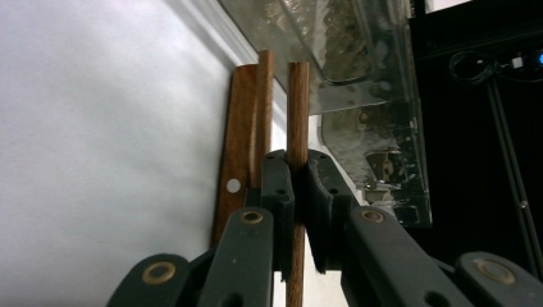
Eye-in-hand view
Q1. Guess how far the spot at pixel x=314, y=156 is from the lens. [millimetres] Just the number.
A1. 108

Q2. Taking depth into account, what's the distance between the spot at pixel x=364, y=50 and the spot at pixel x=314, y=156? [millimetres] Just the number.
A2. 74

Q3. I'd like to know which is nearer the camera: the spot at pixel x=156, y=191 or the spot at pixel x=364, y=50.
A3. spot at pixel x=156, y=191

